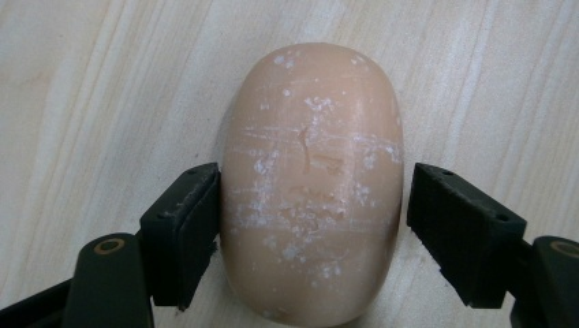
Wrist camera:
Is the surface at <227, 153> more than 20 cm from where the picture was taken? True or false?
False.
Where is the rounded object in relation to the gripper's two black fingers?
It is between the two black fingers.
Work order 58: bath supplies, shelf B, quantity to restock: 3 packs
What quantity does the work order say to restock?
3 packs
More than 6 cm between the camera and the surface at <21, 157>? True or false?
True.
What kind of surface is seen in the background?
A light wood-grain surface
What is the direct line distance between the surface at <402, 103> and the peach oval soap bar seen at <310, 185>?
6.3 cm.
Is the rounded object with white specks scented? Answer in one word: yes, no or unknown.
Unknown
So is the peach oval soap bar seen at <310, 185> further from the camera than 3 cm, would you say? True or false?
True.
